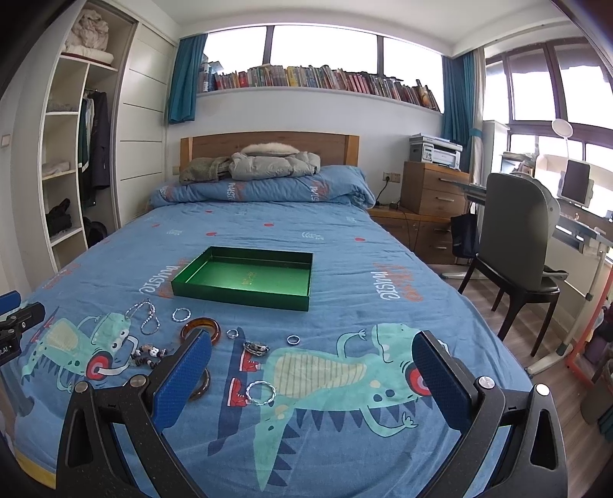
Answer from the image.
The spot at [272, 174] and the spot at [378, 130]: which one is nearer to the camera?
Options: the spot at [272, 174] | the spot at [378, 130]
=> the spot at [272, 174]
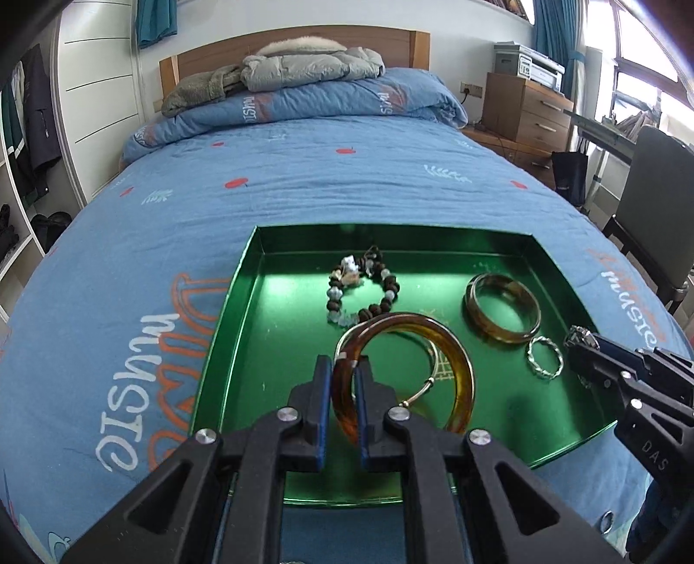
The spot at [392, 327] and the spot at [492, 138]: which one is nearer to the camera?
Options: the spot at [392, 327] | the spot at [492, 138]
=> the spot at [392, 327]
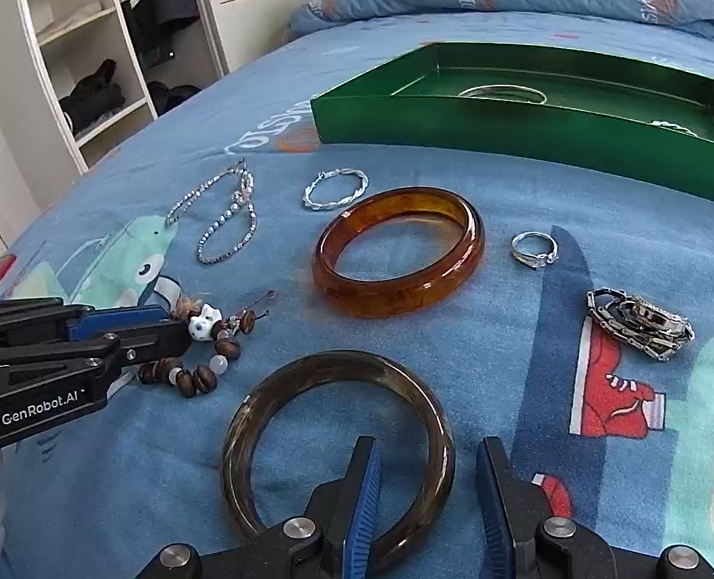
The spot at [491, 512] and the spot at [195, 52]: which one is nearer to the camera?
Options: the spot at [195, 52] | the spot at [491, 512]
=> the spot at [491, 512]
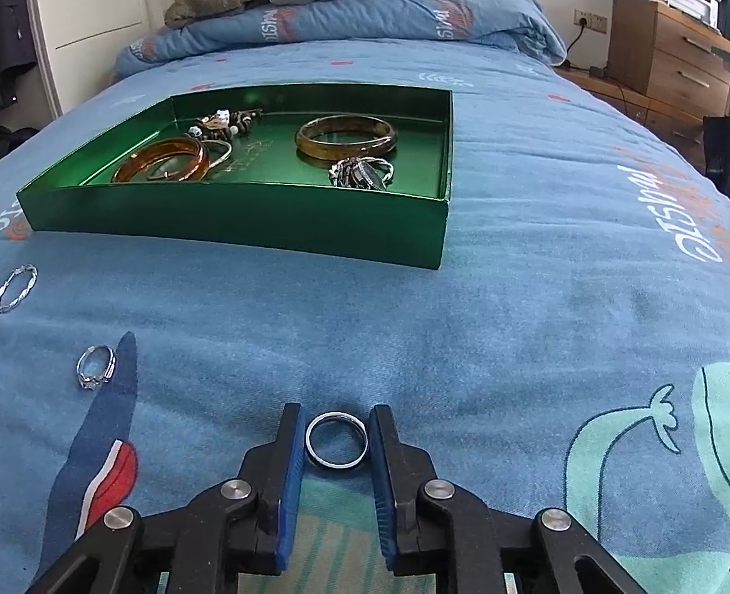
The spot at [599, 36] and the spot at [284, 205]: which one is nearer to the camera?
Options: the spot at [284, 205] | the spot at [599, 36]
=> the spot at [284, 205]
